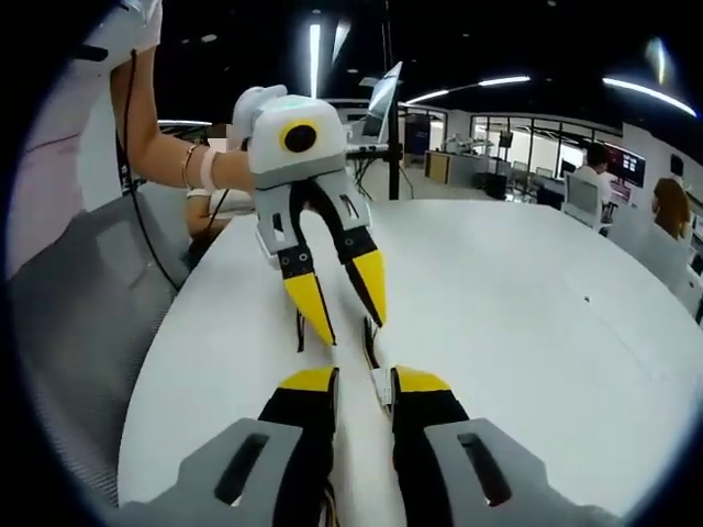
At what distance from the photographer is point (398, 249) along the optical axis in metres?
0.360

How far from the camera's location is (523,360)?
0.552 ft

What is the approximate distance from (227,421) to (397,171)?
78.5cm

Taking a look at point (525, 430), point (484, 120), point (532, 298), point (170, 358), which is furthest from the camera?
point (484, 120)

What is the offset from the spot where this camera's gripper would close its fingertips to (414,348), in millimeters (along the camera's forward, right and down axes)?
(68, 37, 18)

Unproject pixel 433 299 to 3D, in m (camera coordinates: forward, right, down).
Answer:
(0.256, 0.083, 0.036)

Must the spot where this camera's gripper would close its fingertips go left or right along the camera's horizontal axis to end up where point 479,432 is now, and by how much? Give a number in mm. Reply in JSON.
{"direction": "right", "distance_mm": 24}

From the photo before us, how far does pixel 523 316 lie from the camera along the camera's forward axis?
22.0 cm

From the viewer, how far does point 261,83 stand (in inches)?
142.32

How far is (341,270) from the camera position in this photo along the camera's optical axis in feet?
1.016

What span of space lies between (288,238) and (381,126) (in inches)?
19.18

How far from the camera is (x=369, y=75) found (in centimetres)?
391.0

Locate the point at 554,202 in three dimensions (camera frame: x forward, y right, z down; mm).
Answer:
(2871, 3349, -1125)

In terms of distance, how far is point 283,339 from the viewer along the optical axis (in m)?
0.205

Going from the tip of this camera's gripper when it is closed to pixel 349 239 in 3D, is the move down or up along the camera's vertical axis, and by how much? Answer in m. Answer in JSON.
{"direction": "up", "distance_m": 0.075}

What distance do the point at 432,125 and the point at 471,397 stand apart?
688.2 centimetres

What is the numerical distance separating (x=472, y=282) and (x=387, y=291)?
11.8cm

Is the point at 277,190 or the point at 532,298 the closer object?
the point at 277,190

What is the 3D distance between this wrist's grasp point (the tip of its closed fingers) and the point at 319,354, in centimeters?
8.3

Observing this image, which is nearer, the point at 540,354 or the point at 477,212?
the point at 540,354

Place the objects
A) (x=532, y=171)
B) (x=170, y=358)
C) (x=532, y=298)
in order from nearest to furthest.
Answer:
(x=170, y=358)
(x=532, y=298)
(x=532, y=171)

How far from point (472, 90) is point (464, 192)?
2.926m

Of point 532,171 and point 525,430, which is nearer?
point 525,430

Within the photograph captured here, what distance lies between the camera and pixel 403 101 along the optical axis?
505.3 cm

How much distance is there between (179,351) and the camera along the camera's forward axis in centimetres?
17.4

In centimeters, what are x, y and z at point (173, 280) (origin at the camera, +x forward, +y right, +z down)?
(27.2, -29.0, 2.0)

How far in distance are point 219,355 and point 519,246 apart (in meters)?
0.506
